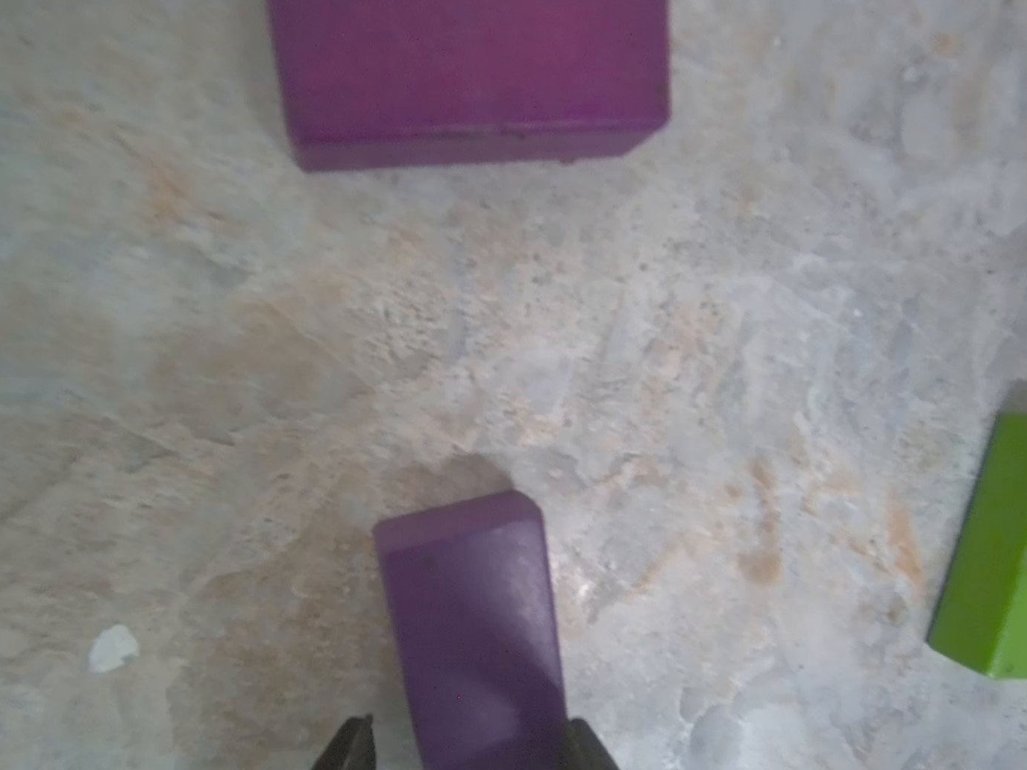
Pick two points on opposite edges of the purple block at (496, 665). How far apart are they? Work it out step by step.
Actual size ≈ 2.7 cm
Endpoints: (405, 684), (558, 653)
Size in the image = √((558 - 405)² + (684 - 653)²) = 156 px
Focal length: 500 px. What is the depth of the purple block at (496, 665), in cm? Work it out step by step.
Distance from the camera = focal length × actual size / size in the image = 500 × 2.7 / 156 = 8.7 cm
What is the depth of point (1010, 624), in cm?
11.6
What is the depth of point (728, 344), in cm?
10.2
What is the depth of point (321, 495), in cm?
9.0
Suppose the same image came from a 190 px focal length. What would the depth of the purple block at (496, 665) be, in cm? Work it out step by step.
Distance from the camera = focal length × actual size / size in the image = 190 × 2.7 / 156 = 3.3 cm
